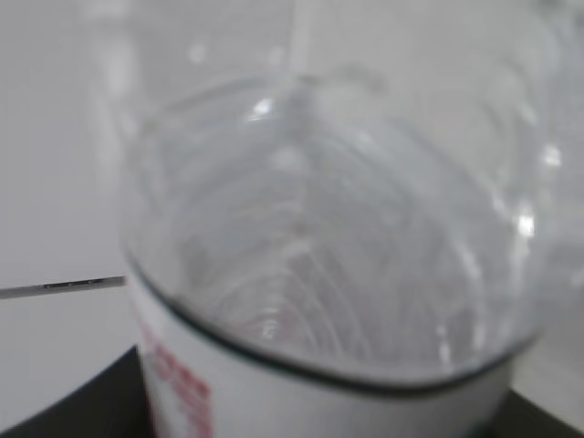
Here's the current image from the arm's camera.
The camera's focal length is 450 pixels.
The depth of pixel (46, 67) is 12.6 inches.
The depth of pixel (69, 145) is 12.9 inches.
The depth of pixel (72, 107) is 12.8 inches.
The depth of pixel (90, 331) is 13.3 inches.
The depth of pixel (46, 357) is 13.0 inches.
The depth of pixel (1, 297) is 12.7 inches.
